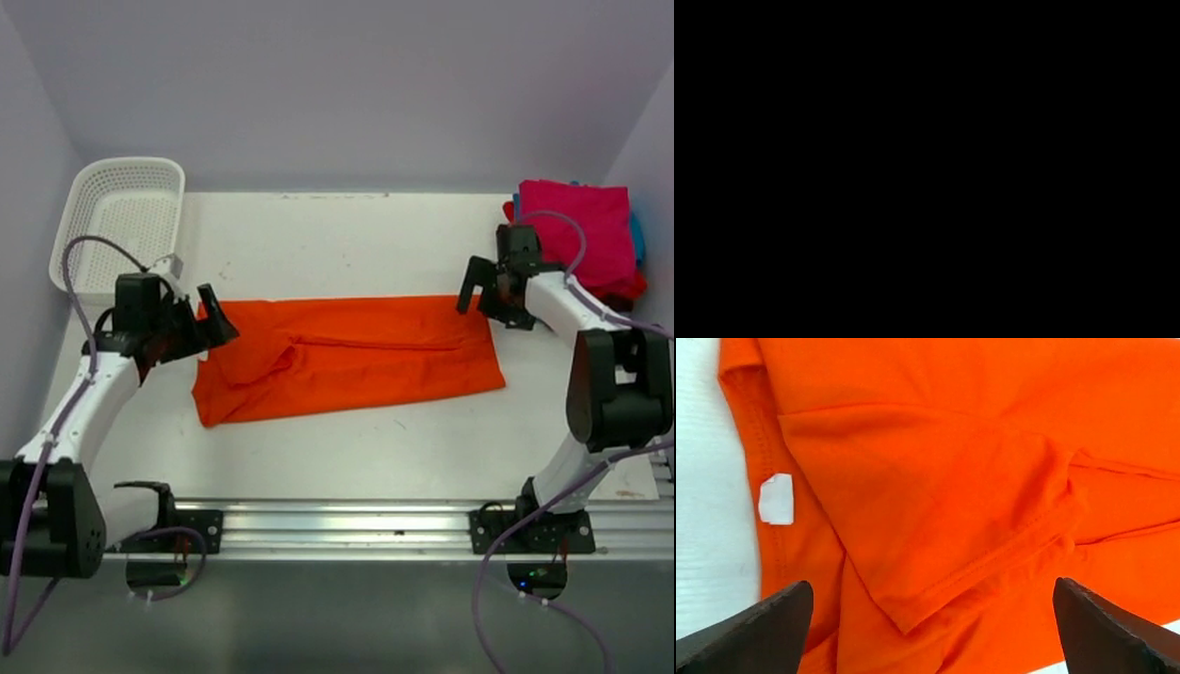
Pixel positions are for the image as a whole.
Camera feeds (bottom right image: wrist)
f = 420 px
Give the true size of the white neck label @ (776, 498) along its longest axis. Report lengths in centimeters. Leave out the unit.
2.6

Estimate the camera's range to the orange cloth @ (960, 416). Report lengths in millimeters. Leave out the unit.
253

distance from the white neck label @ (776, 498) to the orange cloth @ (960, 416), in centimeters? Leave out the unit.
11.6

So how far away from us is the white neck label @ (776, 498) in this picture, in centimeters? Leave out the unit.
21.7

